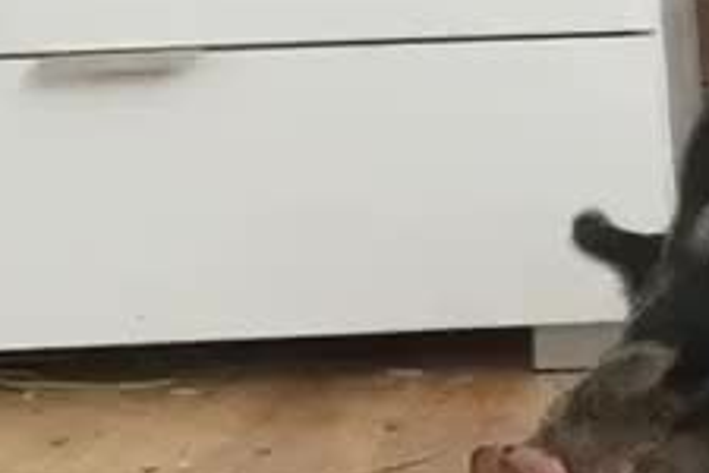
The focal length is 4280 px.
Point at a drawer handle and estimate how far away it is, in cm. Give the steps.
Position in the image: (111, 64)
Edges: (33, 70), (200, 55)
Span in the image = √((200 − 33)² + (70 − 55)²) = 168 px
Actual span ≈ 11.4 cm
Depth = focal length × actual span / span in the image = 4280 × 11.4 / 168 = 290.4 cm
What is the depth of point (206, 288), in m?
2.970
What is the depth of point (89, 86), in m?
2.919
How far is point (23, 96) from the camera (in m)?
2.913
